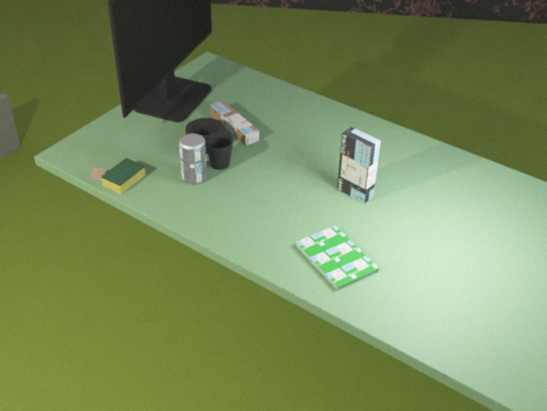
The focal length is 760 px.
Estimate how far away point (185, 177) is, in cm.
197.5
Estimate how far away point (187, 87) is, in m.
2.336
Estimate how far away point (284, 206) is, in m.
1.924
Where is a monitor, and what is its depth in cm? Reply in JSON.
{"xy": [157, 53], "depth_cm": 212.3}
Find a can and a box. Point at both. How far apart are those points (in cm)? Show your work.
Can: pixel (192, 158), depth: about 192.6 cm
Box: pixel (357, 164), depth: about 188.3 cm
Offset across the image: about 41.4 cm
Depth offset = 192.6 - 188.3 = 4.3 cm
Total distance = sqrt(offset across the image^2 + depth offset^2) = sqrt(41.4^2 + 4.3^2) = 41.6 cm
